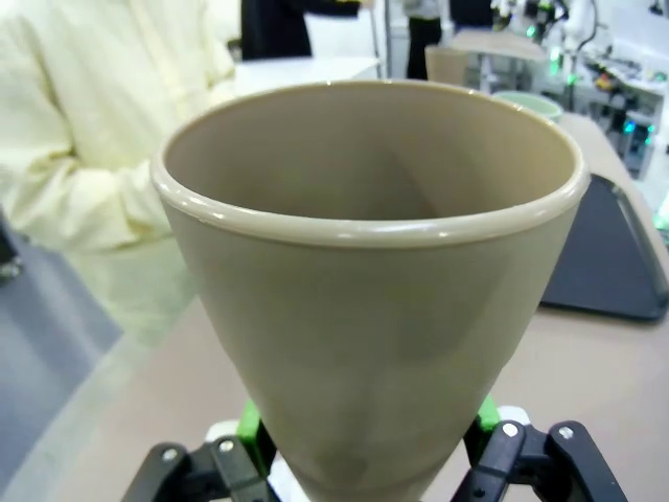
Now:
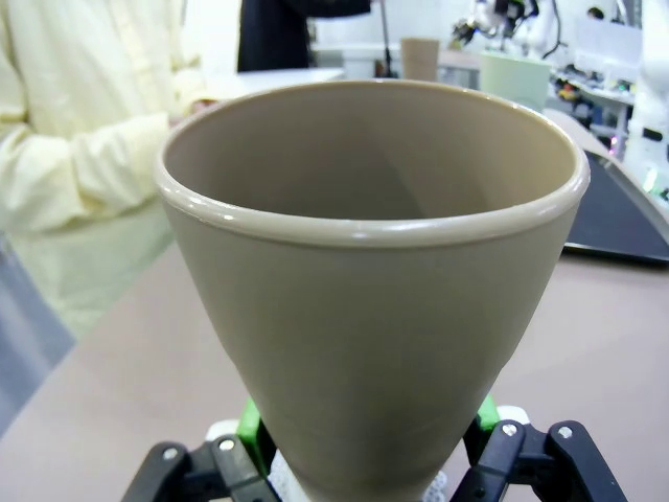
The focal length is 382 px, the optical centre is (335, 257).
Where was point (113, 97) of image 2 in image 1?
[152, 131]
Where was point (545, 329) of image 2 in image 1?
[510, 381]
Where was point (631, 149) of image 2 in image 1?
[655, 163]
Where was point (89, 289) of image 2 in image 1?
[138, 295]
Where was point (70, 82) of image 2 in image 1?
[110, 119]
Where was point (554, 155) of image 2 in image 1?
on the gripper
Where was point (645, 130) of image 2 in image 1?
out of view
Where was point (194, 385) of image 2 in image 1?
[234, 410]
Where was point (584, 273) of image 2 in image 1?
[563, 325]
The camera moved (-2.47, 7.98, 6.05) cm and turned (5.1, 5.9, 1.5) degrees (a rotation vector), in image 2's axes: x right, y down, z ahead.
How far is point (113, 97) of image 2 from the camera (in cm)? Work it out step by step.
Match in image 1: (152, 131)
Lens distortion: too large to triangulate
Estimated depth ≈ 41.9 cm
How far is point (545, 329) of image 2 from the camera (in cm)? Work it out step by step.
Match in image 1: (510, 381)
Lens distortion: too large to triangulate
Estimated depth ≈ 24.2 cm
